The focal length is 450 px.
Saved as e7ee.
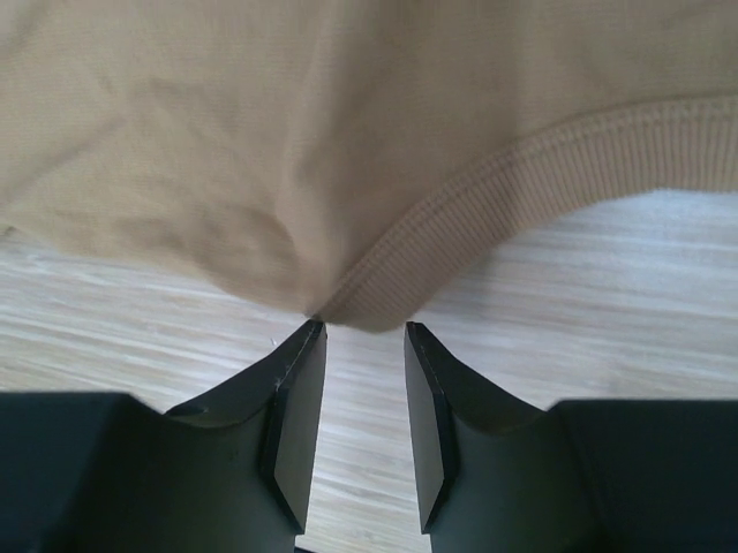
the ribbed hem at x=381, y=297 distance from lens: 5.9 inches.
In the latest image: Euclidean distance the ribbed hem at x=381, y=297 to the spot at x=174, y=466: 4.3 inches.
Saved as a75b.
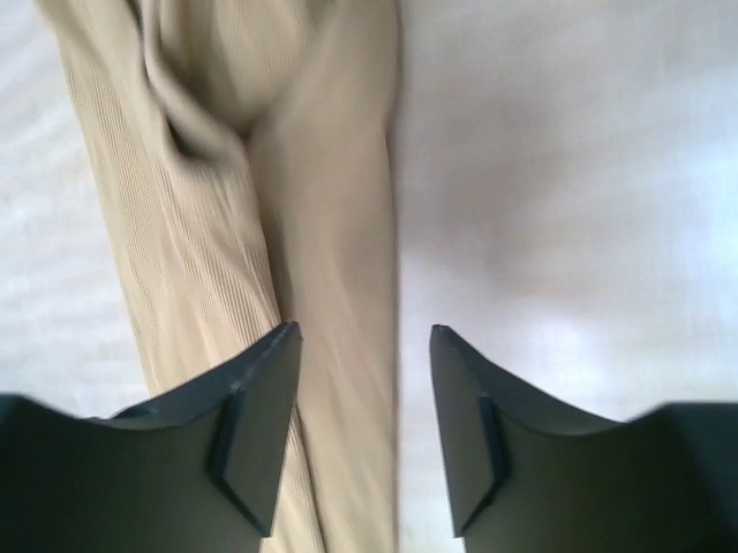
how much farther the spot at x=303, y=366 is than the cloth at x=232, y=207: 1.8 inches.
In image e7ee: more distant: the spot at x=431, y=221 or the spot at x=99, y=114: The spot at x=99, y=114.
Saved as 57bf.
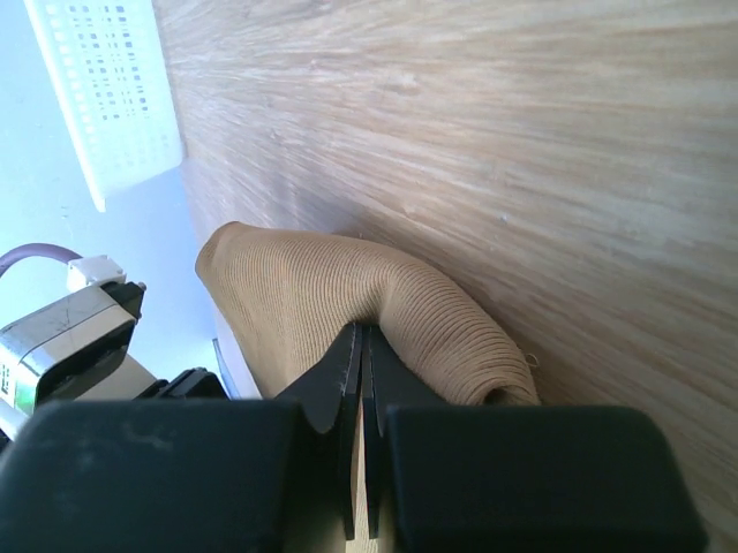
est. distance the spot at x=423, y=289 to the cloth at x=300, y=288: 1.9 inches.
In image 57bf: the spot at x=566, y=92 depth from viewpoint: 3.0 inches.
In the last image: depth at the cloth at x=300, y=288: 5.8 inches.
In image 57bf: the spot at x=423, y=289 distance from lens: 4.5 inches.
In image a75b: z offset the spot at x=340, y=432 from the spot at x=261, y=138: 1.7 inches.
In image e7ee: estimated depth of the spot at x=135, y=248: 7.1 inches.
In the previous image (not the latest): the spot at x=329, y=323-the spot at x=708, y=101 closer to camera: The spot at x=708, y=101.
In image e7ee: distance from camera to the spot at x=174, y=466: 1.7 inches.
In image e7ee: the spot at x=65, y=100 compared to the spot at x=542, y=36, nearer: The spot at x=542, y=36.
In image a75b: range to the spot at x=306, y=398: 9.0 inches.
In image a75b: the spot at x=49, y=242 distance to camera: 10.7 inches.
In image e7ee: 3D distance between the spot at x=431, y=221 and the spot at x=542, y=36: 2.2 inches.
